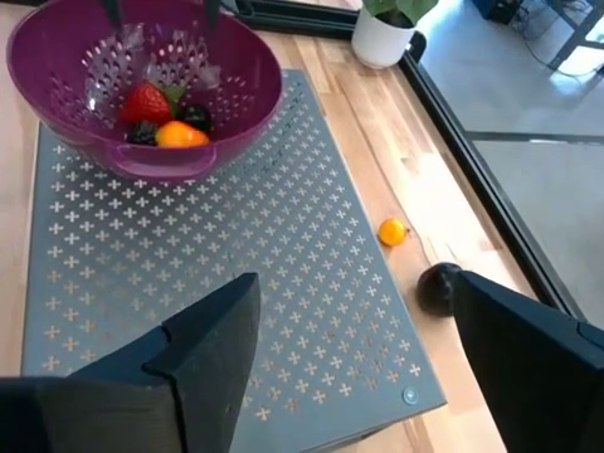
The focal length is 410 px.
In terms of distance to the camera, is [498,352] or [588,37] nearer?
[498,352]

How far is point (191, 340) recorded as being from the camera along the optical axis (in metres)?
0.071

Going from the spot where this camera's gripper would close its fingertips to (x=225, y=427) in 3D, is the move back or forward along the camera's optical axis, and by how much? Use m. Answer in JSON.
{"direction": "back", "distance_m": 0.026}

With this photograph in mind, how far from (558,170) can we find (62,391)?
2597 mm

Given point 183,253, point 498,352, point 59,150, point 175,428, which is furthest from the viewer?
point 59,150

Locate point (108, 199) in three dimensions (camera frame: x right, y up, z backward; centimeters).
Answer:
(-12.2, 1.7, -26.8)

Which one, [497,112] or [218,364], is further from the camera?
[497,112]

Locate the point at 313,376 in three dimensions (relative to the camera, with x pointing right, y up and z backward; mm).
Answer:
(7, -85, -233)

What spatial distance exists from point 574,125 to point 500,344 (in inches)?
119.81

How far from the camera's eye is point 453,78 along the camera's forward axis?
2.464m

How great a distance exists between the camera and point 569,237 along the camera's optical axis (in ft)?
6.170

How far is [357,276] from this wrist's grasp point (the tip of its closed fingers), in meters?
0.173

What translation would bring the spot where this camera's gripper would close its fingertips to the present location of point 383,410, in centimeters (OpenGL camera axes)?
(2.9, -8.7, -12.2)

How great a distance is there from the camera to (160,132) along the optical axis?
0.264m

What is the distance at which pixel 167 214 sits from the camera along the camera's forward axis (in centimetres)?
27.3

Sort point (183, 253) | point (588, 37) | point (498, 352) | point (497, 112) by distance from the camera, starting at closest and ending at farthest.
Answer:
point (498, 352) → point (183, 253) → point (497, 112) → point (588, 37)

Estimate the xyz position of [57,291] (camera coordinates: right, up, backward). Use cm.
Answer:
(-13.1, -3.5, -22.8)

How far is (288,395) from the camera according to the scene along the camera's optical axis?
0.224m

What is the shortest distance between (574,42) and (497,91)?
2.644 feet

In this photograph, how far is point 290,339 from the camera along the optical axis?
0.798 feet

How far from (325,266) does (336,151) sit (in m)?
0.114

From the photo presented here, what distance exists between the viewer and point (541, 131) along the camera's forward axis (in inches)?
93.20

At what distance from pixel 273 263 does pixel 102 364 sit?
8.11 inches

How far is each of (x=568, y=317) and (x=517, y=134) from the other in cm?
256.8

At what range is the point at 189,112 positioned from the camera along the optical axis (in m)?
0.295

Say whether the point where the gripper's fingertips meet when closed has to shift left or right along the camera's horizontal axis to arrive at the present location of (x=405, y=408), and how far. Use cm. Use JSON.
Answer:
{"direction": "right", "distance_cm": 4.3}

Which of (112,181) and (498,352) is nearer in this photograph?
(498,352)
